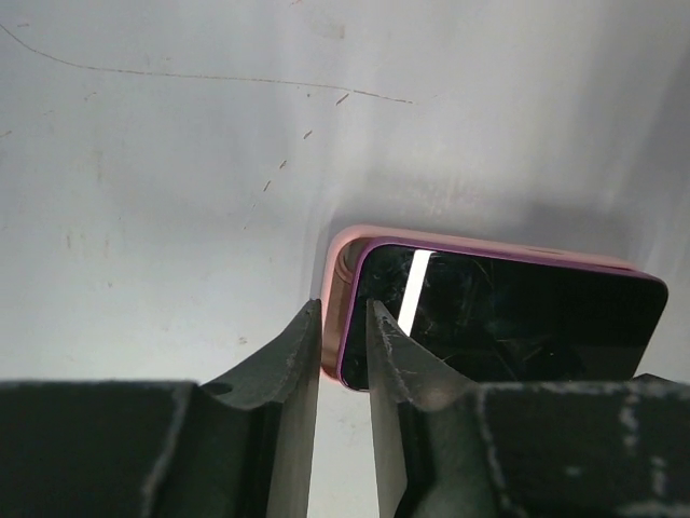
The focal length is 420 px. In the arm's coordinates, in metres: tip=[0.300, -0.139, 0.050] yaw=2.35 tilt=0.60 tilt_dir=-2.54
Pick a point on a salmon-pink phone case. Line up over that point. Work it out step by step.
Salmon-pink phone case: pixel (348, 245)
Spot straight below the gripper: (333, 275)
Gap right in the image: about 0.007 m
Gap up in the image: about 0.013 m
Image right, in the arm's axes = (cos(yaw), sin(yaw)) = (cos(2.35), sin(2.35)) = (-0.703, 0.711)
Image up, in the arm's axes = (-sin(yaw), cos(yaw)) = (-0.711, -0.703)
Move = gap right * image right + gap up * image up = 0.007 * (-0.703, 0.711) + 0.013 * (-0.711, -0.703) = (-0.014, -0.004) m
Target = tip + move = (0.300, -0.139) + (-0.014, -0.004) = (0.286, -0.143) m
Length of the move = sqrt((-0.014)^2 + (-0.004)^2) = 0.015 m
Already lined up (within 0.02 m)? 0.015 < 0.02, so yes
